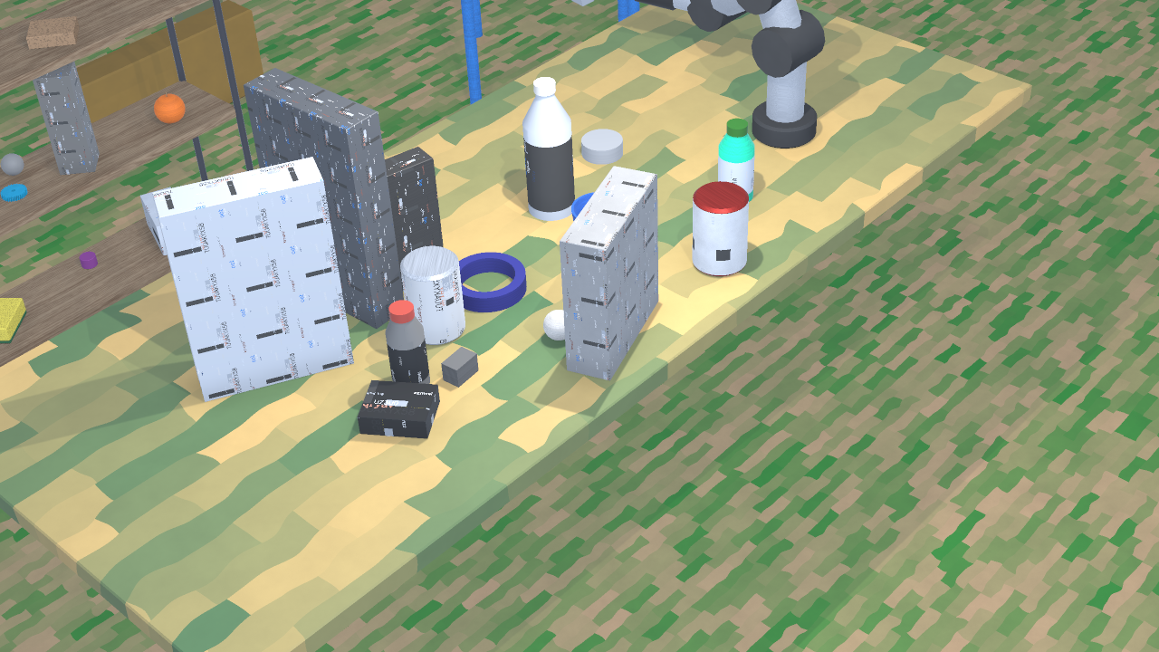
Q1. What is the distance between the camera and point [387, 415]? No need to be exact. Tell me briefly.
A1. The camera depth at point [387, 415] is 187 cm.

Q2. How far away does the block at [459, 367] sit from the point where this was shot? No need to be exact. Tell me briefly.
A2. The block at [459, 367] is at a depth of 194 cm.

Q3. How far does the ball at [555, 325] lie from the point of view of this shot? No need to be exact. Tell me briefly.
A3. The camera depth at the ball at [555, 325] is 199 cm.

Q4. I'm trying to figure out how much farther back point [1003, 66] is than point [676, 149]. Any idea? No need to be exact. Use a full sentence.
A4. Taking point [676, 149] as the reference, point [1003, 66] is farther away by 144 cm.

